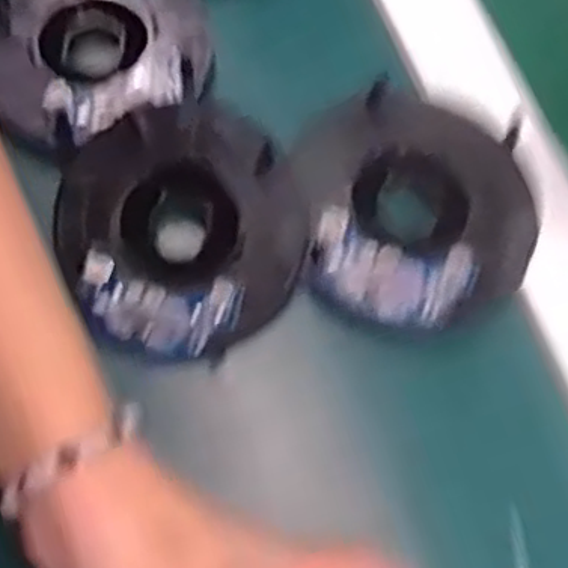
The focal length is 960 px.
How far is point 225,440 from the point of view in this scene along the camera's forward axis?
1.277 ft

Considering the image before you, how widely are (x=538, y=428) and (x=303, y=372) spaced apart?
0.092m

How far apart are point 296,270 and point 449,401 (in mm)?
79

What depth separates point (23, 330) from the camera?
0.272 meters

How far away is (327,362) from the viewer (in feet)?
1.310

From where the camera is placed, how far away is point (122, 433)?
0.275 metres

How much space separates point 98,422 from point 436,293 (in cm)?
17.0

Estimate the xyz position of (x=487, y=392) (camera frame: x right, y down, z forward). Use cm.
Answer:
(7.8, 4.2, 38.9)

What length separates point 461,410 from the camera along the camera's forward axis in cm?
39.0

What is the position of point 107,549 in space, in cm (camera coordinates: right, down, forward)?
(-4.8, 7.1, 26.0)

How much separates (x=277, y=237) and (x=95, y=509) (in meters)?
0.165

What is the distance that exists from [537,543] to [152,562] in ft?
0.574

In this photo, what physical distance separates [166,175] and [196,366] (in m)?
0.080

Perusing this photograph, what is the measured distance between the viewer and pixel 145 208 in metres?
0.394

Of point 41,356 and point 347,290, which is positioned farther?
point 347,290

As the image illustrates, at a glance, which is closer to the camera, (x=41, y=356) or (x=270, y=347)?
(x=41, y=356)

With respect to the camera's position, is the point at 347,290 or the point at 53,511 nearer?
the point at 53,511

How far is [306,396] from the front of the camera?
396 millimetres

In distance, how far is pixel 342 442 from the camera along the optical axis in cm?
39.1

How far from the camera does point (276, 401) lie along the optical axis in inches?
15.55

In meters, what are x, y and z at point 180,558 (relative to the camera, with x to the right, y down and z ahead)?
(-0.028, 0.074, 0.263)
